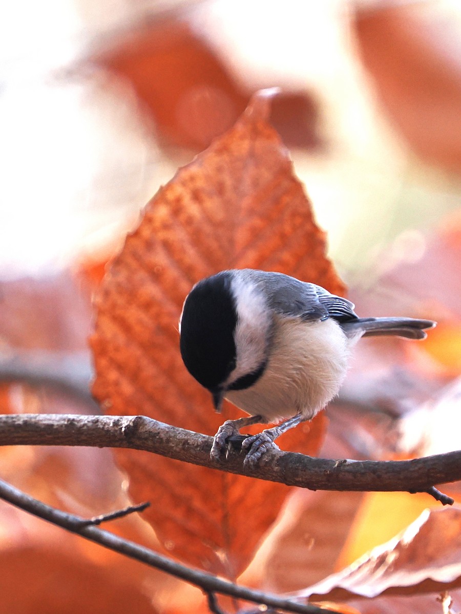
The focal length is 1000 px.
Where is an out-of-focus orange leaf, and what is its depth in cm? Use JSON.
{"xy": [147, 338], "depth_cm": 31.0}
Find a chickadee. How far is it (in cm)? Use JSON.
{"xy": [271, 348], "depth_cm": 35.6}
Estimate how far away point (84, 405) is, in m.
0.440
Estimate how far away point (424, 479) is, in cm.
24.4
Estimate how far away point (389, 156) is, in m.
0.483
